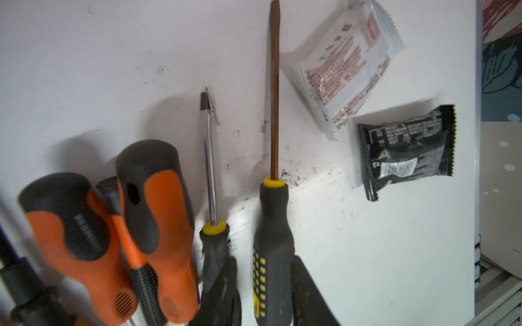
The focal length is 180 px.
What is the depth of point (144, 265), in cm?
10.4
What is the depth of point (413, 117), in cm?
13.7
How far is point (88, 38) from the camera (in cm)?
8.6
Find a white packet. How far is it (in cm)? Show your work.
Position in the image: (336, 78)
Edges: (309, 105), (392, 21)
Size in pixels = √((392 − 309)² + (105 − 21)²) = 118 px
True size ≈ 7.0 cm
Distance = focal length × true size ÷ size in pixels = 180 × 7.0 ÷ 118 = 10.7 cm
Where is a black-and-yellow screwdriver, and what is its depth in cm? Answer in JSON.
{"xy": [274, 249], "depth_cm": 10.7}
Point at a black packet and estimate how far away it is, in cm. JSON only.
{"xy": [406, 150], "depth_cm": 12.7}
